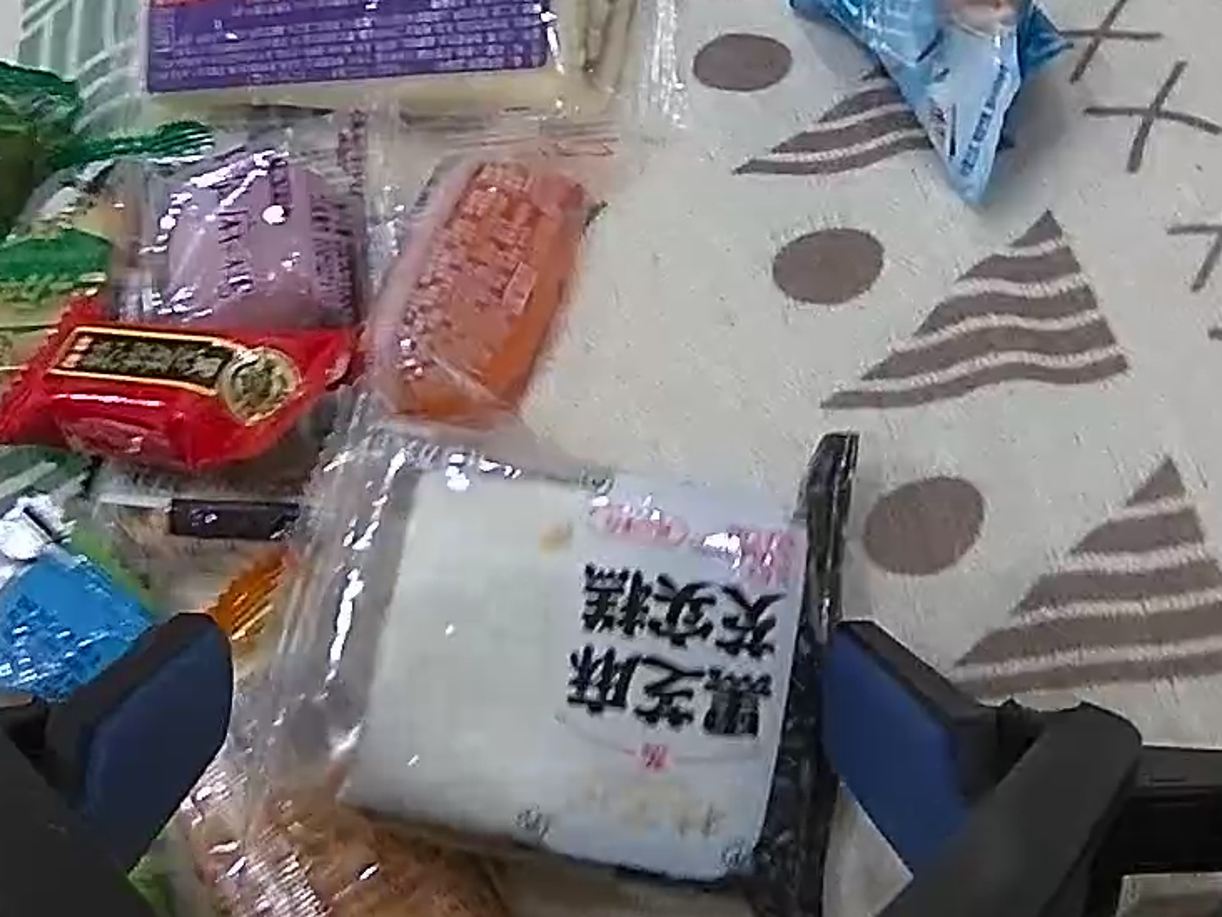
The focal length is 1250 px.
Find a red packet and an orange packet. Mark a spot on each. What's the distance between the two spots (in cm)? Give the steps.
Red packet: pixel (171, 383), depth ≈ 20.3 cm
Orange packet: pixel (488, 283), depth ≈ 20.7 cm
Gap in the image plane ≈ 5.6 cm
Depth gap = 20.7 - 20.3 = 0.4 cm
Distance = √(gap in the image plane² + depth gap²) = √(5.6² + 0.4²) = 5.6 cm
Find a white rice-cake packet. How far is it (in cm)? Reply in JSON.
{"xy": [588, 658], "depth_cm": 15.0}
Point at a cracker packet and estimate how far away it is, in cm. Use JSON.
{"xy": [354, 892], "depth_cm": 15.7}
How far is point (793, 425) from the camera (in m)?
0.183
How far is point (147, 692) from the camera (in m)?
0.111
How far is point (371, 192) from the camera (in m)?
0.233
